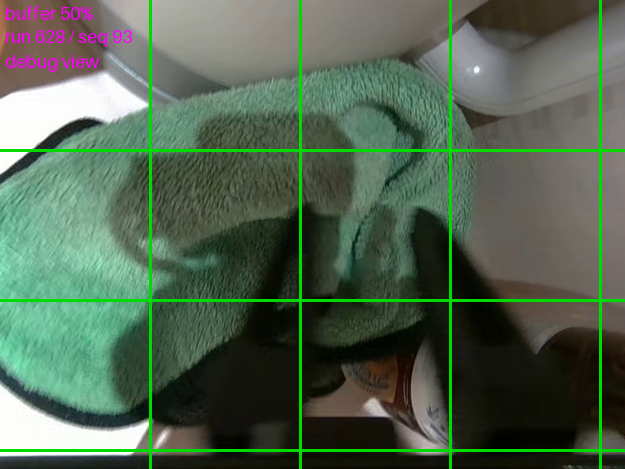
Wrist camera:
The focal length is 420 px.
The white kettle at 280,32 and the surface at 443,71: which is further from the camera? the surface at 443,71
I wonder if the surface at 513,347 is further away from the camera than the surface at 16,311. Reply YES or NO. NO
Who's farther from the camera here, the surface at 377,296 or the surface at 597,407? the surface at 377,296
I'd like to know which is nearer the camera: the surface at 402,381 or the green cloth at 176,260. the green cloth at 176,260
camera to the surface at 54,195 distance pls 0.123 metres
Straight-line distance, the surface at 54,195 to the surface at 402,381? 0.145 metres
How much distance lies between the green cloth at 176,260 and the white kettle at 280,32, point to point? 0.074 metres
